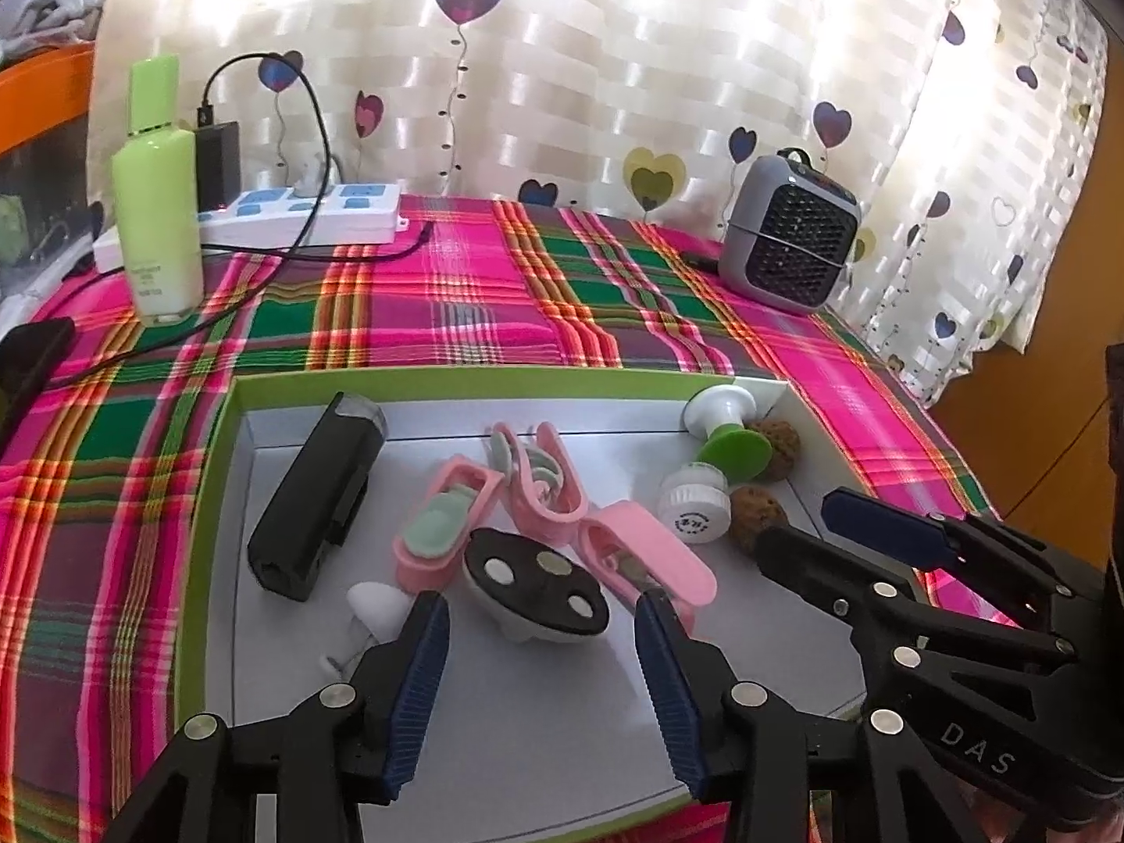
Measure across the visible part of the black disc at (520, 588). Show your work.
True span: about 4.5 cm
Edge pixels: (462, 559), (605, 630)
Apparent span = sqrt((605 - 462)^2 + (630 - 559)^2) = 160 px
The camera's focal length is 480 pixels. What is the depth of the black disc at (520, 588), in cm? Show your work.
Depth = focal length * true span / apparent span = 480 * 4.5 / 160 = 13.5 cm
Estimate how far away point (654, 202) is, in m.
0.462
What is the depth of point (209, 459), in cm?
11.5
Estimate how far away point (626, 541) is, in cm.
14.4
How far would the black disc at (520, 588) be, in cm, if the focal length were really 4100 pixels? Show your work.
Depth = focal length * true span / apparent span = 4100 * 4.5 / 160 = 115.3 cm
